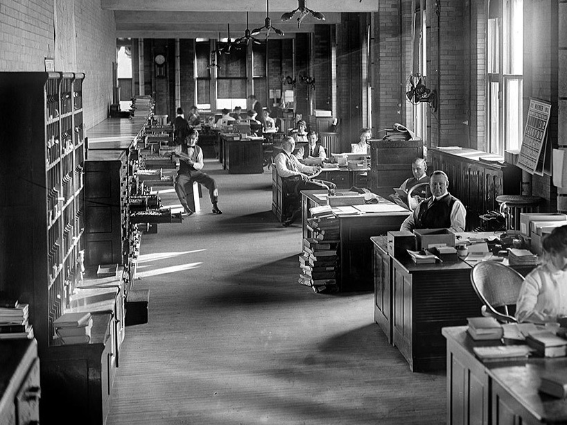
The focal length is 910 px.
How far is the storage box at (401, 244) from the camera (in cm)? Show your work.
Opposite edges: (386, 244), (416, 244)
Real size: about 25.4 cm
Size in pixels = 416 - 386 = 30 px
Depth = focal length * real size / size in pixels = 910 * 25.4 / 30 = 770.5 cm
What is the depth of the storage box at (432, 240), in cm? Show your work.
Opposite edges: (416, 240), (456, 238)
Real size: about 34.2 cm
Size in pixels = sqrt((456 - 416)^2 + (240 - 238)^2) = 40 px
Depth = focal length * real size / size in pixels = 910 * 34.2 / 40 = 778.1 cm
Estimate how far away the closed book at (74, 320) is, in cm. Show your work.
Opposite edges: (53, 321), (91, 318)
Real size: about 24.2 cm
Size in pixels = sqrt((91 - 53)^2 + (321 - 318)^2) = 38 px
Depth = focal length * real size / size in pixels = 910 * 24.2 / 38 = 579.5 cm
